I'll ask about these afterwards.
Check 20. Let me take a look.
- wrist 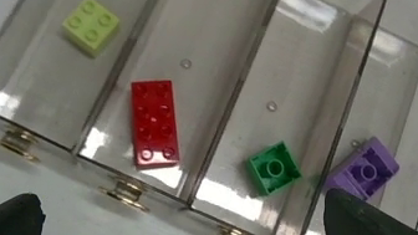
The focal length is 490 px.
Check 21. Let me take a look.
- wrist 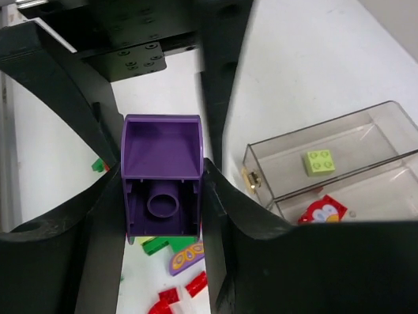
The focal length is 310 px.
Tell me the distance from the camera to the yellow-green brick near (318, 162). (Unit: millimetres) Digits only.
441
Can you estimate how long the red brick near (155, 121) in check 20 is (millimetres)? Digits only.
66
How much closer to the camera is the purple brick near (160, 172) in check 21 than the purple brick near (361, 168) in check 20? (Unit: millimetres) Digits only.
264
